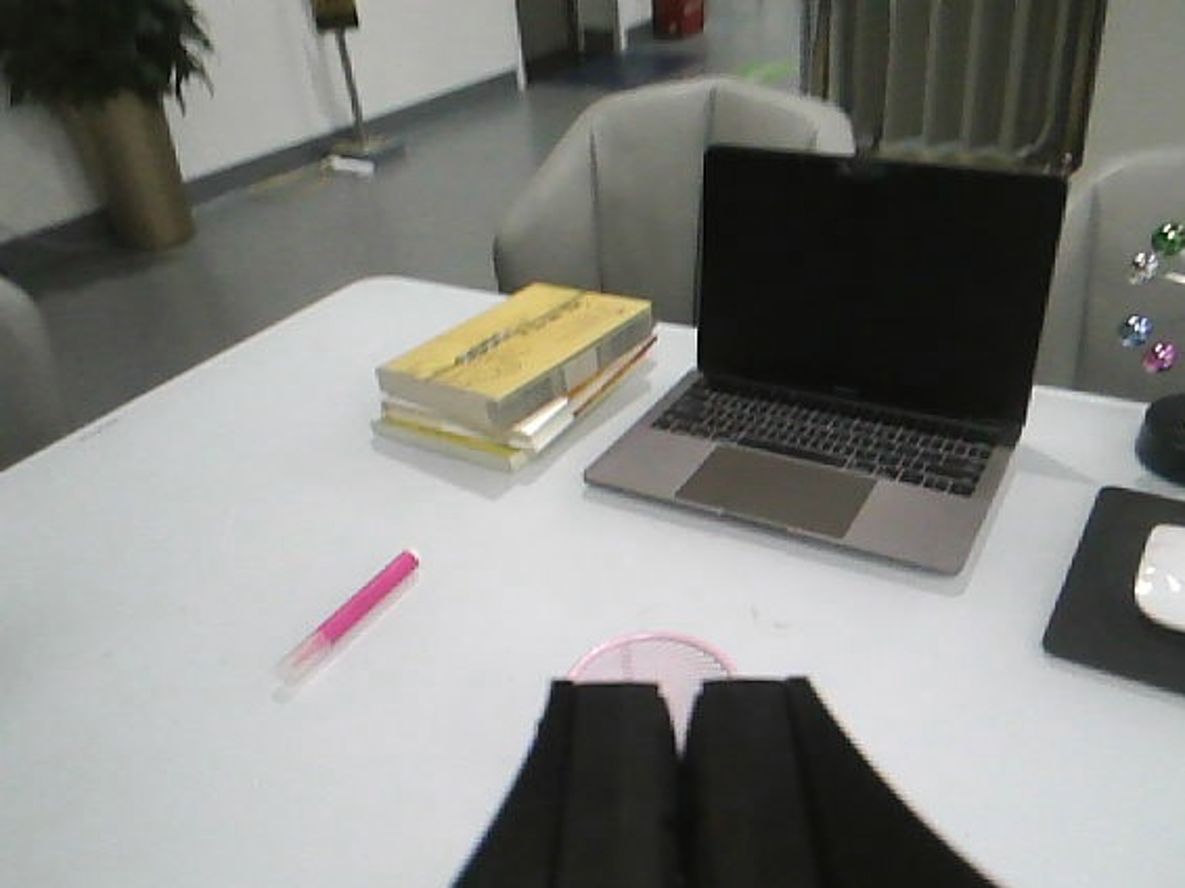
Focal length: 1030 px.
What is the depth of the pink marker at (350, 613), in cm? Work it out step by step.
Real size: about 12.5 cm
Endpoints: (282, 682), (412, 552)
Size in pixels = sqrt((412 - 282)^2 + (682 - 552)^2) = 184 px
Depth = focal length * real size / size in pixels = 1030 * 12.5 / 184 = 70.0 cm
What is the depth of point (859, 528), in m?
0.741
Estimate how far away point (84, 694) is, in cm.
65.9
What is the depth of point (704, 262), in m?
0.920
